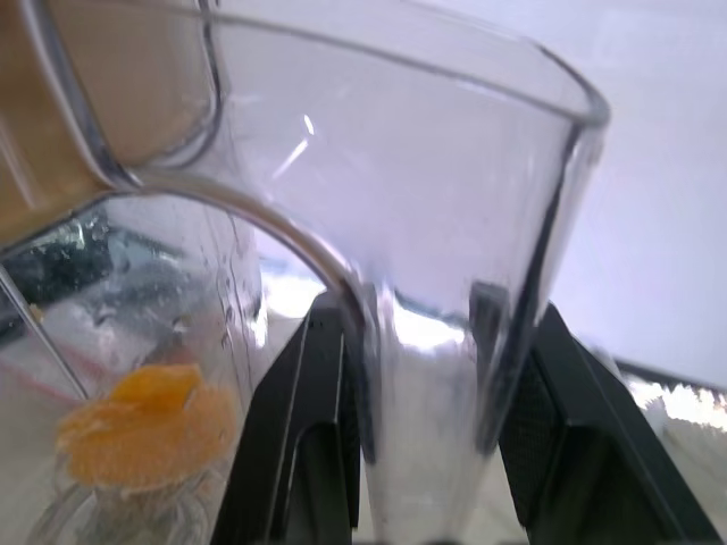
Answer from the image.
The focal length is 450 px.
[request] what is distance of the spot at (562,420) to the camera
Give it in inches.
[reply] 2.4 in
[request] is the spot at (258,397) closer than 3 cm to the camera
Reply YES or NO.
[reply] NO
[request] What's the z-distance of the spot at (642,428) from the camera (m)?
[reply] 0.065 m
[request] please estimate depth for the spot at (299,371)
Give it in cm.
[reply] 6.9 cm
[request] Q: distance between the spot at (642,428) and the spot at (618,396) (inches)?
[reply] 0.2 in
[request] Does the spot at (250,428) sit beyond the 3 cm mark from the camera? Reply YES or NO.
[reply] YES
